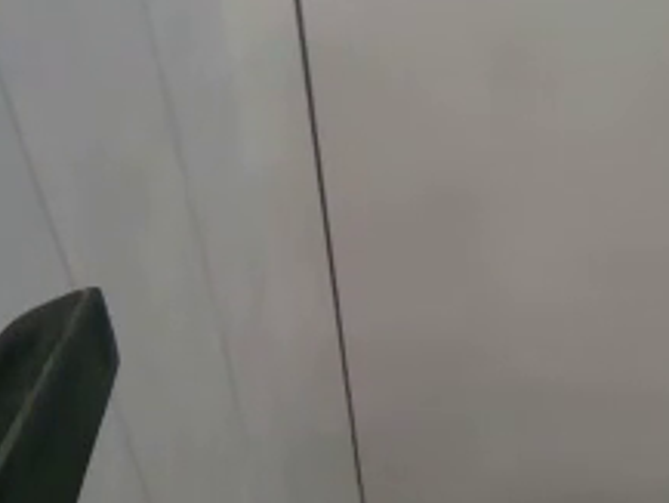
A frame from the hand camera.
Question: Judge whether pixel (436, 78) lies more than 110 cm away from the camera.
Answer: No.

Question: Determine the distance from pixel (482, 91) to pixel (436, 78). (in centimetres) Number only.
Answer: 2.3

Question: Is the camera closer to pixel (362, 69) than to pixel (319, 430)?
Answer: Yes.

